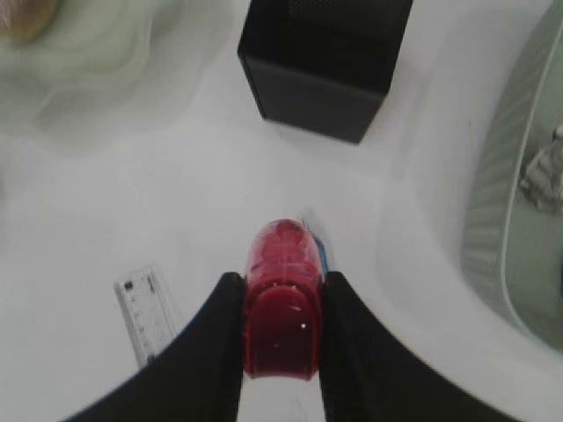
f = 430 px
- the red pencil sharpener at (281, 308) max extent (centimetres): 4.4
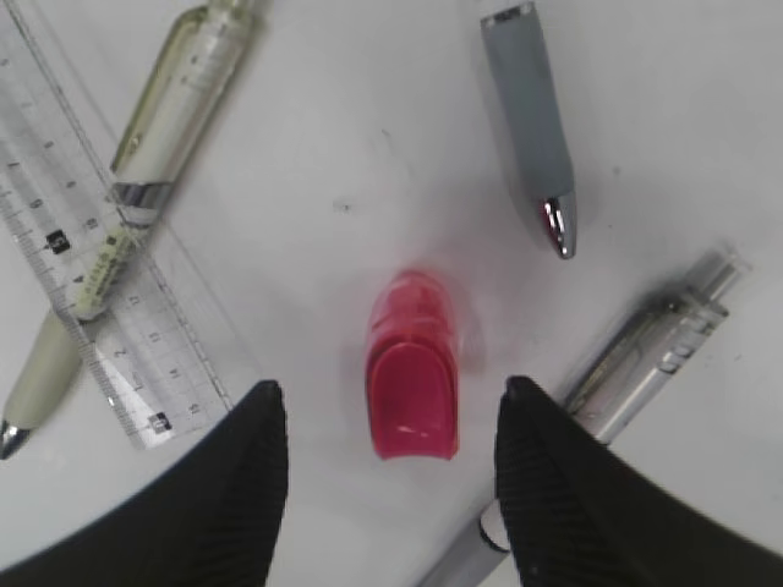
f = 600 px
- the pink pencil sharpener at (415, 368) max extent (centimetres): 4.4
